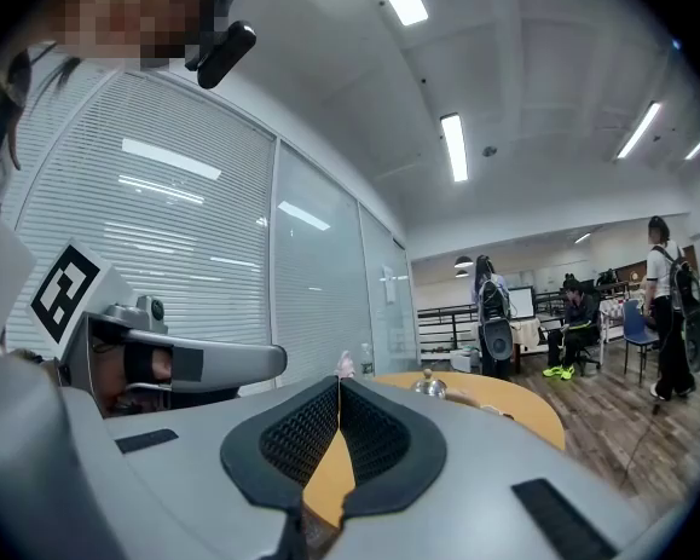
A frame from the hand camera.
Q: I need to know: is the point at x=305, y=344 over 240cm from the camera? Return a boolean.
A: false
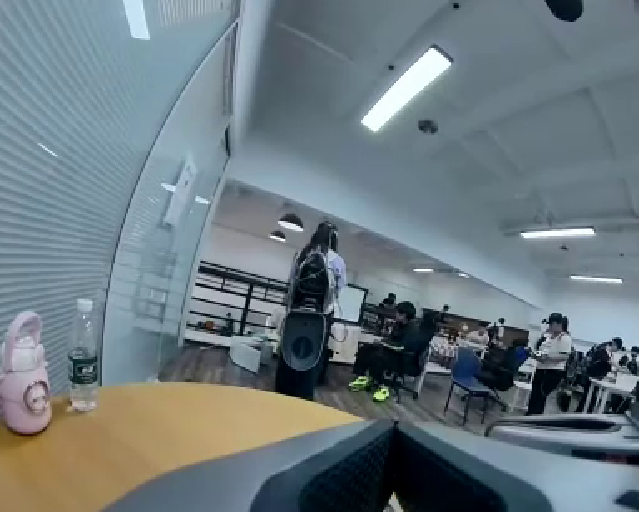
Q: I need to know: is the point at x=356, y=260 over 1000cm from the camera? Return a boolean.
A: false
